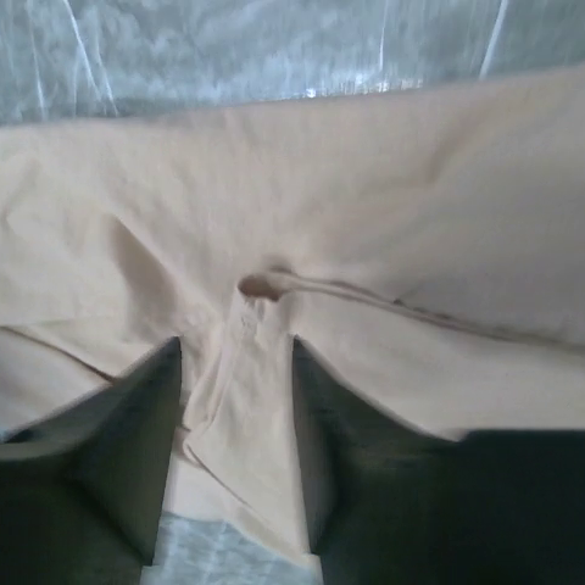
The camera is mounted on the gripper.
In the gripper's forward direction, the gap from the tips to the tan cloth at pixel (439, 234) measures 38 mm.
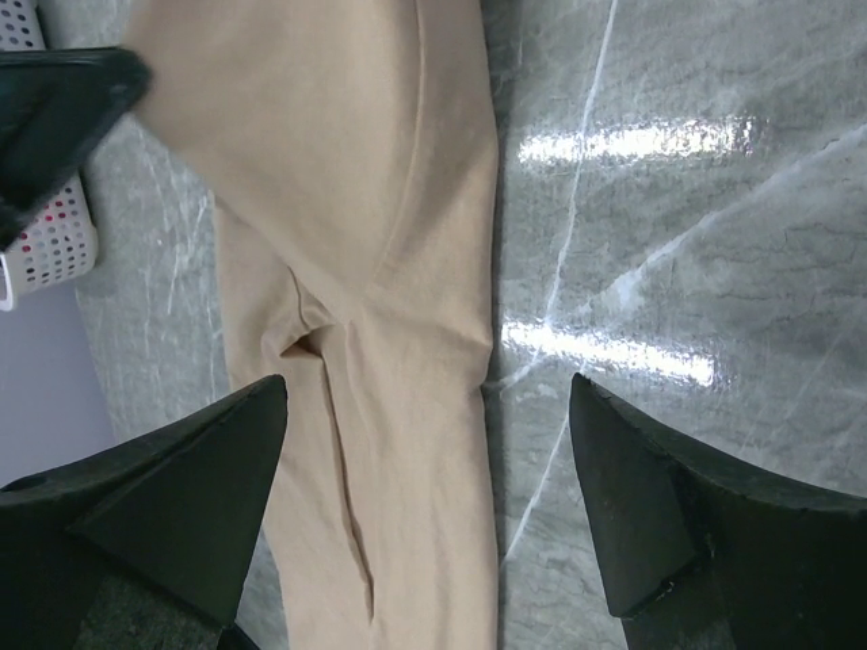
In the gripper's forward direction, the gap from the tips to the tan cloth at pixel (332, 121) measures 118 mm.
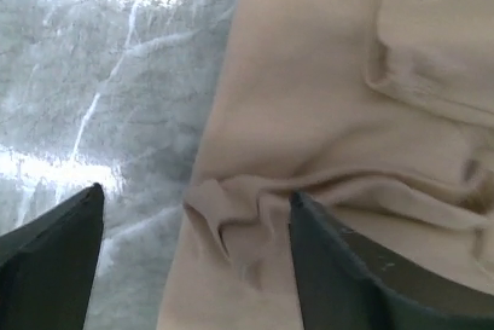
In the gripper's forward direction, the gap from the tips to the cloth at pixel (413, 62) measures 61 mm.
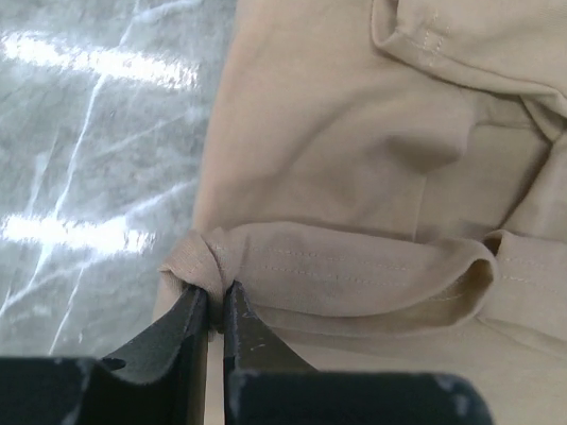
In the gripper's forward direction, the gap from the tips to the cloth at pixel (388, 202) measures 53 mm.
